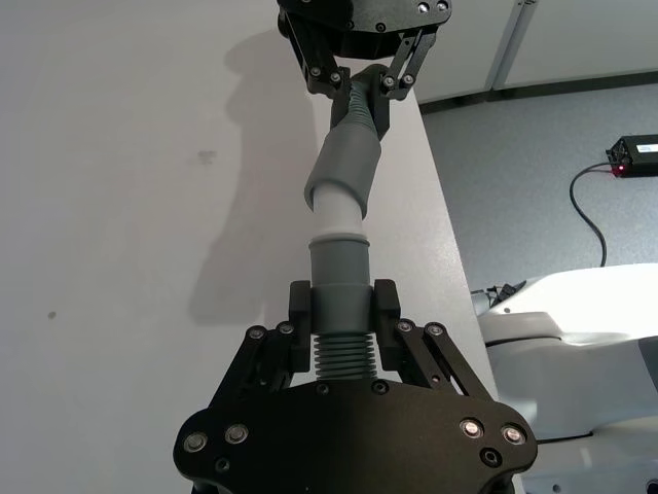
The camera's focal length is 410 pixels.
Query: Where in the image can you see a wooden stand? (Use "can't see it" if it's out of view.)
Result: can't see it
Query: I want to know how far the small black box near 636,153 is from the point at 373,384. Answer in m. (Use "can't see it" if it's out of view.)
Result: ~1.227 metres
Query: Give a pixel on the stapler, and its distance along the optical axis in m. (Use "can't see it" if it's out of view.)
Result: can't see it
